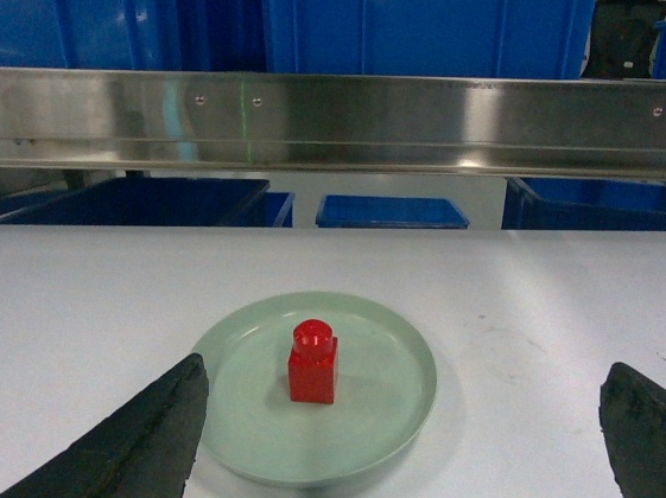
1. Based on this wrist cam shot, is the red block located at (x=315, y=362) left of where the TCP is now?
yes
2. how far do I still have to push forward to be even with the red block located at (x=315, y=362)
164 millimetres
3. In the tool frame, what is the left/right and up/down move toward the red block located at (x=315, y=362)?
left by 40 millimetres, down by 143 millimetres
